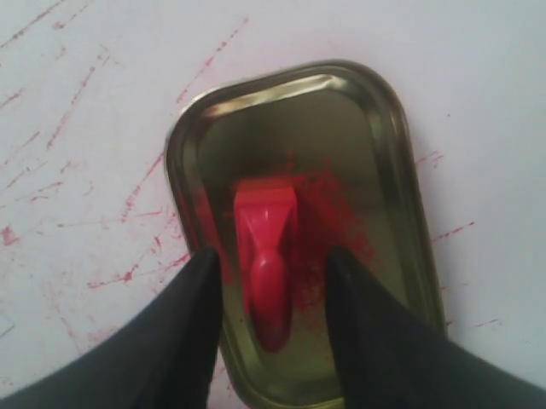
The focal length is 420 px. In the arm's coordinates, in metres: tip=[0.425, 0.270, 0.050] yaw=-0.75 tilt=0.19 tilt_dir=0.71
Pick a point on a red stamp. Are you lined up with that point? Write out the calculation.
Red stamp: at (265, 223)
Going straight down, the gripper lands at: (277, 303)
Offset right in the image ≈ -0.003 m
Offset up in the image ≈ 0.023 m
Image right, in the arm's axes = (cos(yaw), sin(yaw)) = (cos(-0.75), sin(-0.75)) = (0.732, -0.682)
Image up, in the arm's axes = (-sin(yaw), cos(yaw)) = (0.682, 0.732)
Move = offset right × image right + offset up × image up = -0.003 × (0.732, -0.682) + 0.023 × (0.682, 0.732) = (0.013, 0.019) m
New position = tip + move = (0.425, 0.270) + (0.013, 0.019) = (0.438, 0.289) m
Length of the move = √(0.013² + 0.019²) = 0.023 m
Lined up (within 0.02 m)? 0.023 ≥ 0.02, so no
